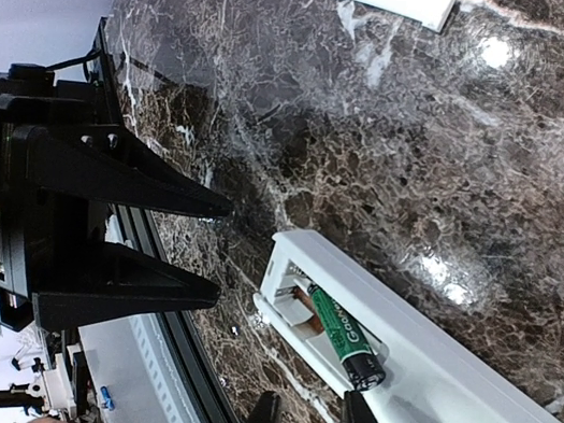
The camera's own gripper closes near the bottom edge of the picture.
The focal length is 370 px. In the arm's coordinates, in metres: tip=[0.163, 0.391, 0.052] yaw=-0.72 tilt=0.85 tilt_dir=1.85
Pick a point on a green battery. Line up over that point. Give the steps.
Green battery: at (360, 363)
Where the gripper would land: (392, 362)
Gap right in the image ≈ 0.006 m (measured parallel to the ground, though from here the point appears left of the landing spot)
Gap up in the image ≈ 0.010 m
Image right, in the arm's axes = (cos(yaw), sin(yaw)) = (cos(-0.72), sin(-0.72)) = (0.752, -0.659)
Image up, in the arm's axes = (-sin(yaw), cos(yaw)) = (0.659, 0.752)
Move = gap right × image right + gap up × image up = 0.006 × (0.752, -0.659) + 0.010 × (0.659, 0.752) = (0.011, 0.004) m
Goal = tip + move = (0.163, 0.391) + (0.011, 0.004) = (0.174, 0.395) m
Distance to move = √(0.011² + 0.004²) = 0.012 m
Lined up already (within 0.02 m)? 0.012 < 0.02, so yes
